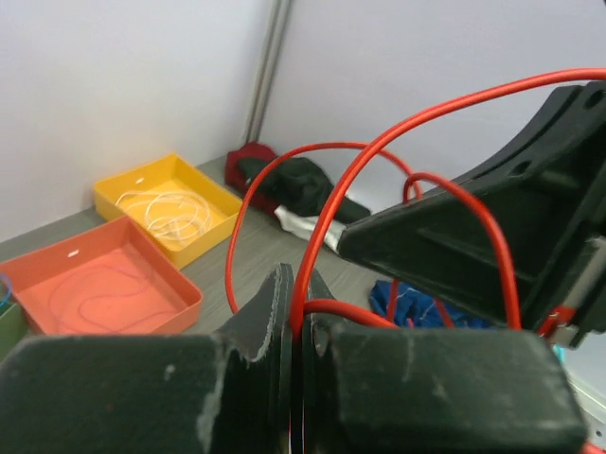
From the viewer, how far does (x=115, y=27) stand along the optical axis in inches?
20.09

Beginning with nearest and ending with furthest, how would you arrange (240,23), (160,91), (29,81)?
(29,81) < (160,91) < (240,23)

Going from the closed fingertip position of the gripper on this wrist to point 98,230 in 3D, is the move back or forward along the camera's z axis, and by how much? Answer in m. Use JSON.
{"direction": "forward", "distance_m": 0.411}

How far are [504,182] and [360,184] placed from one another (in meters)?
0.67

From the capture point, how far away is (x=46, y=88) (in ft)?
1.60

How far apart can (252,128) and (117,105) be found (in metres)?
0.35

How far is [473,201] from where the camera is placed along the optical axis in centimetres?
14.5

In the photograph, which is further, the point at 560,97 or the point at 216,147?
the point at 216,147

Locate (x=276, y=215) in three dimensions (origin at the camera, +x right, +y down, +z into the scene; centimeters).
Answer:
(-5.8, -2.9, 78.1)

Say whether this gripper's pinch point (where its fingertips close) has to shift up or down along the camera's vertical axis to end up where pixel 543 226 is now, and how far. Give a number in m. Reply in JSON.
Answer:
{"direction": "up", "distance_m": 0.019}

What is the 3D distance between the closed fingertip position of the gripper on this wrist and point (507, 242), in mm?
87

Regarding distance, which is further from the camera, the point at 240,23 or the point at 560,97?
the point at 240,23

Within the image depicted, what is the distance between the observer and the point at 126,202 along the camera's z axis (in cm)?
68.9

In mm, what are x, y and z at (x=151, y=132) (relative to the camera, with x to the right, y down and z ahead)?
(-278, -175, 673)

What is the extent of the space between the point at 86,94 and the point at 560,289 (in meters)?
0.61

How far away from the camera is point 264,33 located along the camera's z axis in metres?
0.75

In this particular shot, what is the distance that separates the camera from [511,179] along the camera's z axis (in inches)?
5.57

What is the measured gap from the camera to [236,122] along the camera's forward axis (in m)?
0.86

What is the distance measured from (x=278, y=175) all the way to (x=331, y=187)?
0.10 metres

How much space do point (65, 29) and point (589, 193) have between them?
1.888ft

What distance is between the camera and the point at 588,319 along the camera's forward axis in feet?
0.45

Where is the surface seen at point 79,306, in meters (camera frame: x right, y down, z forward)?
(-0.323, 0.112, 0.529)

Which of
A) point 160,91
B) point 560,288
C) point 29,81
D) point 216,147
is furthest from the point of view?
point 216,147

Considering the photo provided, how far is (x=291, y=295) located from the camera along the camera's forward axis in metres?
0.11

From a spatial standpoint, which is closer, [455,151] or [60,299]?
[60,299]

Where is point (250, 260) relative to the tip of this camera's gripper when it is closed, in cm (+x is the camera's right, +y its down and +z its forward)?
(-9.5, 4.0, 53.9)

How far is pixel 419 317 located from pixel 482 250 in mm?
518
